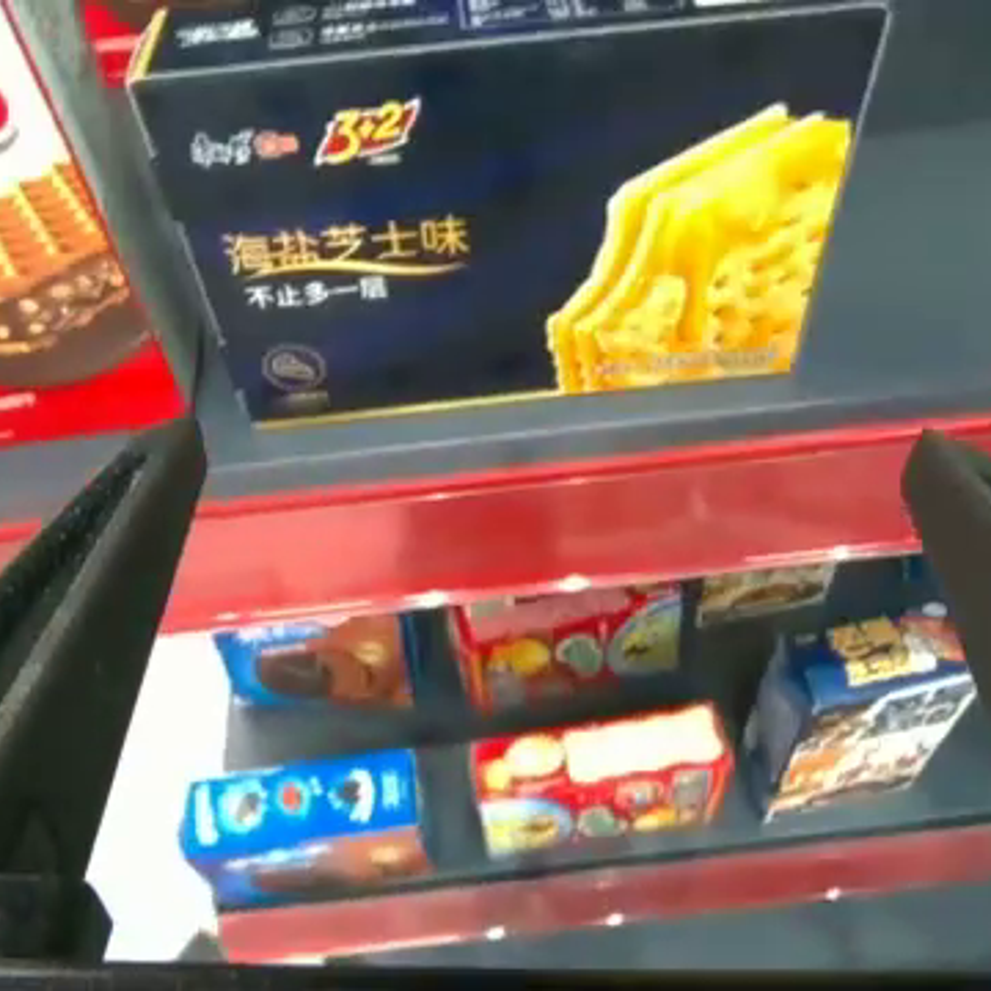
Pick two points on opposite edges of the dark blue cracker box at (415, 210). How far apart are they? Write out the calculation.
Physical span ~ 14.6 cm
Endpoints: (169, 210), (829, 210)
Apparent span = 829 - 169 = 660 px
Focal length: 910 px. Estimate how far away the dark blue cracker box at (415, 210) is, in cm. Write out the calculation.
Distance = focal length * physical span / apparent span = 910 * 14.6 / 660 = 20.1 cm
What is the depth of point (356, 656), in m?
0.56
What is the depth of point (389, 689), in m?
0.58
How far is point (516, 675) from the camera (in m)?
0.55
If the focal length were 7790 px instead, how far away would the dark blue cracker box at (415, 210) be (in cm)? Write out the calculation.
Distance = focal length * physical span / apparent span = 7790 * 14.6 / 660 = 172.3 cm
